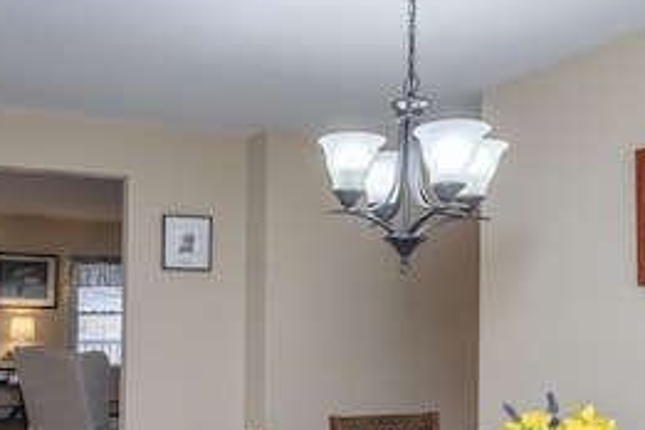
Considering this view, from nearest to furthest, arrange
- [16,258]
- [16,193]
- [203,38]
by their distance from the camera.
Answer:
[203,38], [16,193], [16,258]

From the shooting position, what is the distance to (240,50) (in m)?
2.67

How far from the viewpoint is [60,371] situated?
4.04 m

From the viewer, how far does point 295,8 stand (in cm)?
236

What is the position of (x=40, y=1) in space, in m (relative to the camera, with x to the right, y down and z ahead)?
(-0.94, -0.71, 2.13)

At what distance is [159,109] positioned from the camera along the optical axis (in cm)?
333

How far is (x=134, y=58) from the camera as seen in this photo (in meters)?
2.65

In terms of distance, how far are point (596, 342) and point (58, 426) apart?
3.22 meters

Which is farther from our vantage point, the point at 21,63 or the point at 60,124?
the point at 60,124

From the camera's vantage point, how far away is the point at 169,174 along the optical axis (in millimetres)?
3650

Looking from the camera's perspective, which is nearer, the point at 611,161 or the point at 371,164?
the point at 371,164

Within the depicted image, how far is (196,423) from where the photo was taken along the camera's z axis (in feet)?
11.7

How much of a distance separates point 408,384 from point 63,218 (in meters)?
5.15

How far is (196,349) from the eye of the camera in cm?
363

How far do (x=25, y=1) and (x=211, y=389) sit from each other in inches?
91.5

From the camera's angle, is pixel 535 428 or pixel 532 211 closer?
pixel 535 428

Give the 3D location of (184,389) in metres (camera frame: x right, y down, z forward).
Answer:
(-0.79, 0.98, 3.57)

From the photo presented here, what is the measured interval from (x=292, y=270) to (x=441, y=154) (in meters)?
1.98

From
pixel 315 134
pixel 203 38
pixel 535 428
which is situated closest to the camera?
pixel 535 428

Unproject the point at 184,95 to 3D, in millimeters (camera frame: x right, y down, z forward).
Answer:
(-673, -556, 3130)

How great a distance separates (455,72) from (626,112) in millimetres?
650

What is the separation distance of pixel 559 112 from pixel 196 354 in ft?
6.84

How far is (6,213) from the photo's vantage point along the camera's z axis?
7.17 meters
